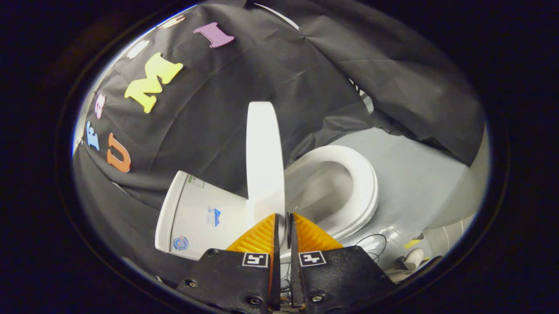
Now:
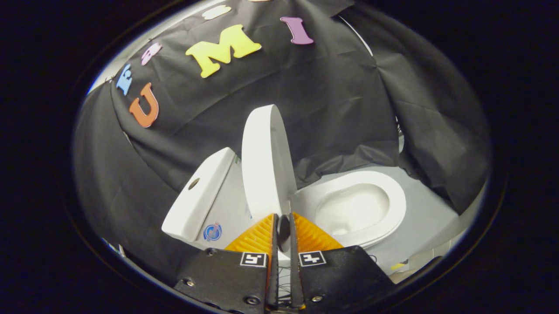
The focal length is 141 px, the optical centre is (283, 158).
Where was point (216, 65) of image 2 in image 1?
[153, 97]
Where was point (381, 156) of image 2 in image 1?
[351, 122]
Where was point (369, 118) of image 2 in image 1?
[322, 89]
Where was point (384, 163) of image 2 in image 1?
[357, 128]
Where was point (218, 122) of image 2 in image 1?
[179, 145]
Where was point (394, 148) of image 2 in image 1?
[362, 109]
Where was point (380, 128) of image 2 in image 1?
[338, 95]
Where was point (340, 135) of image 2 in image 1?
[299, 115]
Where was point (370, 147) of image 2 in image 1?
[337, 116]
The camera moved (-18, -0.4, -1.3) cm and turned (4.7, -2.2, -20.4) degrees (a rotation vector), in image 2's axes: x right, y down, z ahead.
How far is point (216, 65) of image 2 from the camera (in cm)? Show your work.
Same point in image 1: (153, 97)
Lens distortion: too large to triangulate
Estimated depth ≈ 53.1 cm
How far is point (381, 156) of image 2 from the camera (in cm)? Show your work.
Same point in image 1: (351, 122)
Lens distortion: too large to triangulate
Estimated depth ≈ 96.9 cm
